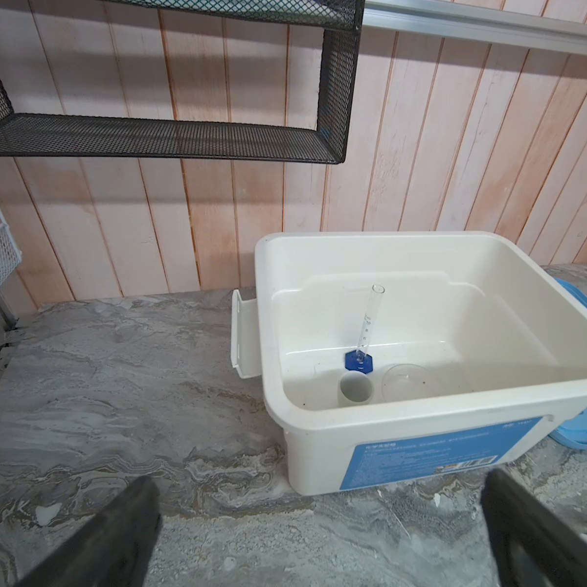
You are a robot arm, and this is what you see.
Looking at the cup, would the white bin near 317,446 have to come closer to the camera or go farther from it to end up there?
Farther.

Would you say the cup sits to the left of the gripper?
No.

